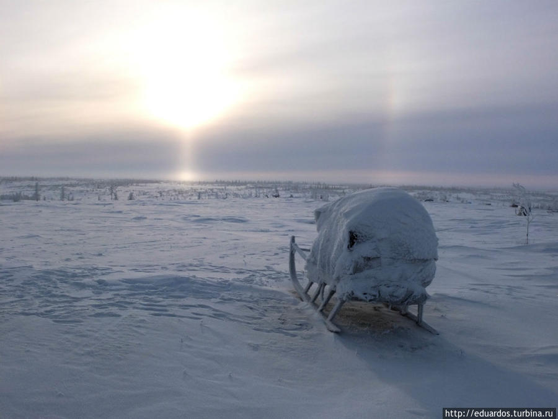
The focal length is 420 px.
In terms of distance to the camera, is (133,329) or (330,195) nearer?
(133,329)

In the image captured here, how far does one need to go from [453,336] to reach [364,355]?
170 centimetres

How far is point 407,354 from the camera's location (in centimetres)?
557

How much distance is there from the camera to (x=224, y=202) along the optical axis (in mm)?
31125

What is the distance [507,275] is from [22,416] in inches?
401

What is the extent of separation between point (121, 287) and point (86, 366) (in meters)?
3.20

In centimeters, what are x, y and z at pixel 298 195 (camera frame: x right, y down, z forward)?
(194, -142, 4219)

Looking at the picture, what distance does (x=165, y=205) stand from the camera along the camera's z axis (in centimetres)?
2670

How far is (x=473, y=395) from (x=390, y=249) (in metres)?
1.92

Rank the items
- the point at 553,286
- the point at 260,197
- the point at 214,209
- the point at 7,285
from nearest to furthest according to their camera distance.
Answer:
the point at 7,285, the point at 553,286, the point at 214,209, the point at 260,197

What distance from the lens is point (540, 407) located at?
430cm

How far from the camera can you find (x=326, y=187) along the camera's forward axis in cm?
6725

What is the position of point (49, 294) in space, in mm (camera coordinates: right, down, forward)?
(-3793, 1403, 7016)

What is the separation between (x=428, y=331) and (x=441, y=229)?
1356cm

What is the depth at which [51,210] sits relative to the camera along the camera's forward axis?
2130 cm

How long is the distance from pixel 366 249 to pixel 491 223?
18218 millimetres

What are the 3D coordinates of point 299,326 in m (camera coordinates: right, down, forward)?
(0.31, 1.76, 6.39)

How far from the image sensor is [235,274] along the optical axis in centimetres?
945

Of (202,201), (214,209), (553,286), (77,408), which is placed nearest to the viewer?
(77,408)

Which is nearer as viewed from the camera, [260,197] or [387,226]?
[387,226]

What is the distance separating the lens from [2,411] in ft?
11.9

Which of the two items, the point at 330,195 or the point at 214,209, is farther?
the point at 330,195

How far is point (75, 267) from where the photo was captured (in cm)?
904
